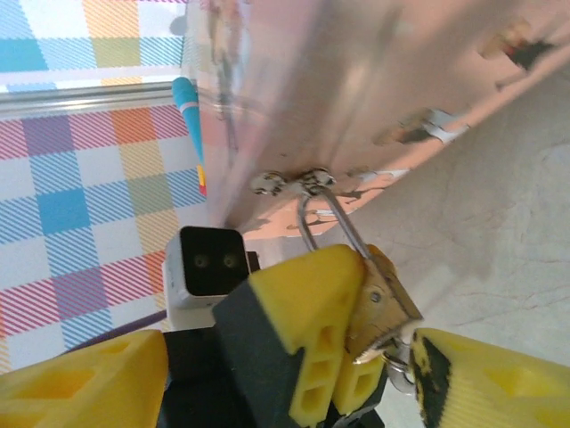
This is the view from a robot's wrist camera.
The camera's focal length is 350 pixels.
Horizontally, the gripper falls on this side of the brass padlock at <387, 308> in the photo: left
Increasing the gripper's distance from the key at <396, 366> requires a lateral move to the left.
